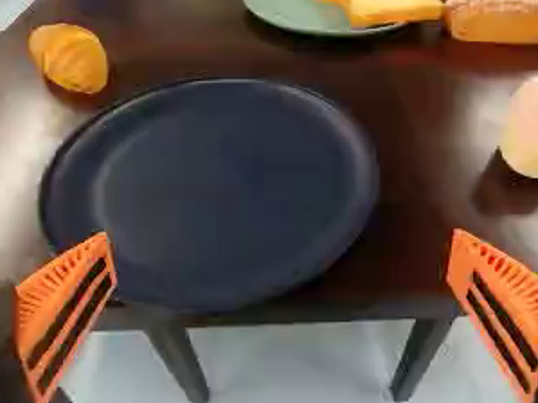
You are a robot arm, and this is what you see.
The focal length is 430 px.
To guide a person at the camera from the loaf to the golden croissant, do I say go left or right?
Options: right | left
left
If a scanner moves across this frame right to left, which of the golden croissant or the loaf gets scanned earlier?
Options: the loaf | the golden croissant
the loaf
With only a small cloth at hand, which would be easier to cover completely, the golden croissant or the empty dark blue plate at (x=211, y=193)?
Options: the empty dark blue plate | the golden croissant
the golden croissant
